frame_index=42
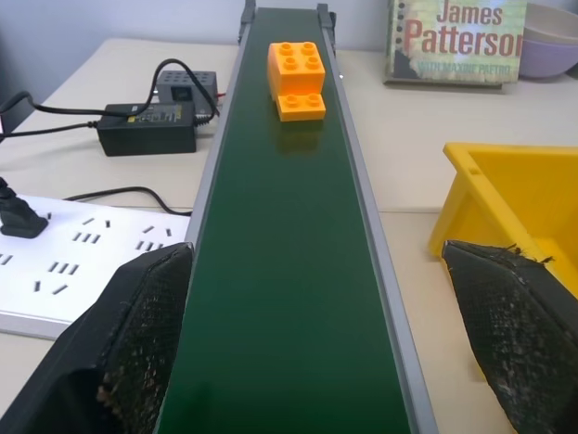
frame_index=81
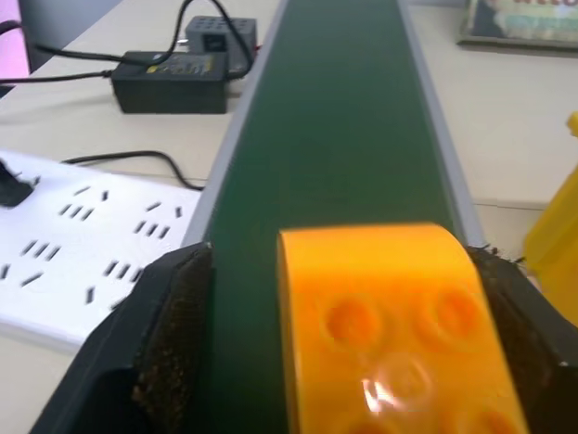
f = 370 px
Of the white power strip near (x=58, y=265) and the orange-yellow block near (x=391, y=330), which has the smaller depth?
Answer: orange-yellow block
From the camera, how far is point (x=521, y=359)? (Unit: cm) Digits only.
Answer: 6.6
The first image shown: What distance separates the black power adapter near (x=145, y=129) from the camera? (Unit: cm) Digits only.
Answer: 34.3
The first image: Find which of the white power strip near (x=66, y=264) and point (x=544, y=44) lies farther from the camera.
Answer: point (x=544, y=44)
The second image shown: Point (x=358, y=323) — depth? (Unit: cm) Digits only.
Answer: 6.9
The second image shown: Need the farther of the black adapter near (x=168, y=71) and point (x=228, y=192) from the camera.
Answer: black adapter near (x=168, y=71)
